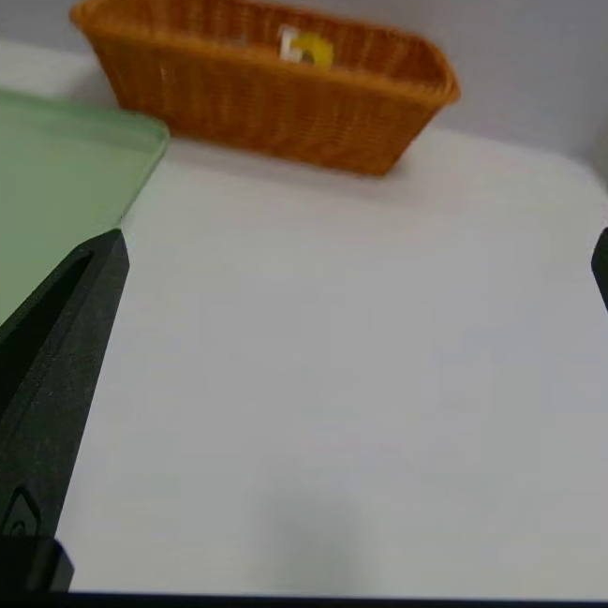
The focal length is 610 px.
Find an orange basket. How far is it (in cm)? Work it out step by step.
Location: (199, 96)
Edge pixels: (87, 38), (434, 114)
Span in the image = √((434 − 87)² + (114 − 38)²) = 355 px
Actual span ≈ 25.1 cm
Depth = focal length × actual span / span in the image = 610 × 25.1 / 355 = 43.1 cm
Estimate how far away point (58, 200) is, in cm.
38.2
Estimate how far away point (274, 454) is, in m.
0.258
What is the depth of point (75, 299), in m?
0.095
